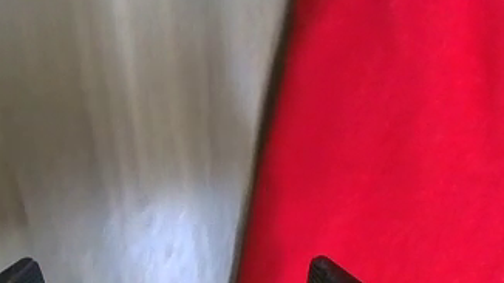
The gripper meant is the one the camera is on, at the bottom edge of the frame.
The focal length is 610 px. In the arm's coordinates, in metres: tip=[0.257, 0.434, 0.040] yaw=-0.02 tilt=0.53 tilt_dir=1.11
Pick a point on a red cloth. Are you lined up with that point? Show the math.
Red cloth: at (470, 48)
Where the gripper would land: (153, 228)
Gap right in the picture ≈ 0.090 m
Gap up in the picture ≈ 0.047 m
Picture right, in the arm's axes = (cos(yaw), sin(yaw)) = (cos(-0.02), sin(-0.02)) = (1.000, -0.020)
Picture up, in the arm's axes = (-sin(yaw), cos(yaw)) = (0.020, 1.000)
Move = gap right * picture right + gap up * picture up = 0.090 * (1.000, -0.020) + 0.047 * (0.020, 1.000) = (0.091, 0.045) m
Goal = tip + move = (0.257, 0.434) + (0.091, 0.045) = (0.348, 0.479) m
Length of the move = sqrt(0.091^2 + 0.045^2) = 0.102 m
Lined up (within 0.02 m)? 0.102 >= 0.02, so no
